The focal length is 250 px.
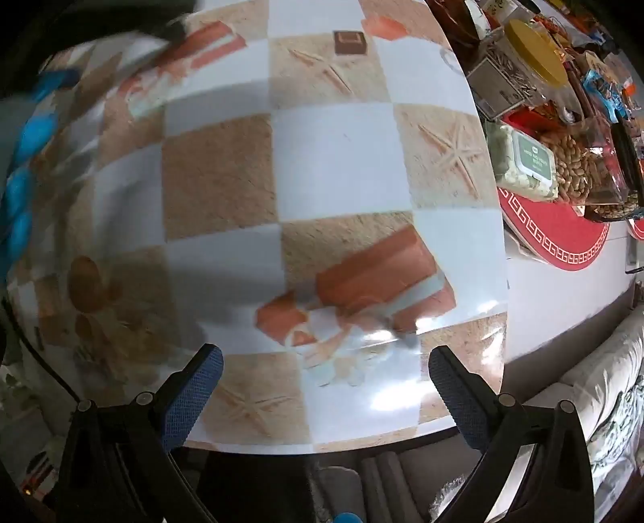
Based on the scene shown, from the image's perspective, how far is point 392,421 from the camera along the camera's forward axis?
17.9 cm

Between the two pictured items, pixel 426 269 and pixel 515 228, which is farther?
pixel 515 228

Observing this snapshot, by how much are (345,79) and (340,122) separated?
44mm

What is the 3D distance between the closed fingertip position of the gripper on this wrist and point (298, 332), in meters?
0.047

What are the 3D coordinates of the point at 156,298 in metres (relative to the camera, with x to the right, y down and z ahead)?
(-0.132, 0.019, 0.165)

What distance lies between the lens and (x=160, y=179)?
0.506 ft

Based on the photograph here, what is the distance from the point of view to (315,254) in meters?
0.167

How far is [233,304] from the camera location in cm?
16.8

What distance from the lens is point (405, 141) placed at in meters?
0.161

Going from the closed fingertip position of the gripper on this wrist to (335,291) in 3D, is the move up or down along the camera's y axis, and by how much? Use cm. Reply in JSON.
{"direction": "up", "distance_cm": 2.5}

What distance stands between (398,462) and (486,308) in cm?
64.4

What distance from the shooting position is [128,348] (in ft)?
0.548

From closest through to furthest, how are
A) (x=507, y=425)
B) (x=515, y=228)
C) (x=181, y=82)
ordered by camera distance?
(x=507, y=425) < (x=181, y=82) < (x=515, y=228)

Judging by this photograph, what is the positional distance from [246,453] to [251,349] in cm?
10.7

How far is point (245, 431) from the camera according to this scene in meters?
0.173

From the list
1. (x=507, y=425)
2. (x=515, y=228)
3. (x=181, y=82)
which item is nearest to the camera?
(x=507, y=425)

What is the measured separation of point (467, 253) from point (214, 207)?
19.2cm

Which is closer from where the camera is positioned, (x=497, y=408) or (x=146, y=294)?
(x=497, y=408)

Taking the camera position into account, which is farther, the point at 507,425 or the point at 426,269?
the point at 426,269

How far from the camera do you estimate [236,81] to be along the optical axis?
147 millimetres

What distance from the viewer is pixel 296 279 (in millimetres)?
168

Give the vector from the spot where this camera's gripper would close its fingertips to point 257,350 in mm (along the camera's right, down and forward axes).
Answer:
(-49, 19, 42)

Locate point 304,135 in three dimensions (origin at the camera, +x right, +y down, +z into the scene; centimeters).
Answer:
(-1.4, -9.9, 15.7)

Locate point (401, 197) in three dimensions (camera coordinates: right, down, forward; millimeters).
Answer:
(55, -55, 165)

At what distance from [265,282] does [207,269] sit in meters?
0.044

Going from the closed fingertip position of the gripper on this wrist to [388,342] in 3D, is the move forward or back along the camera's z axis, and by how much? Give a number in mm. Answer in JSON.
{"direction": "forward", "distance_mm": 46}

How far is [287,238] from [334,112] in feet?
0.332
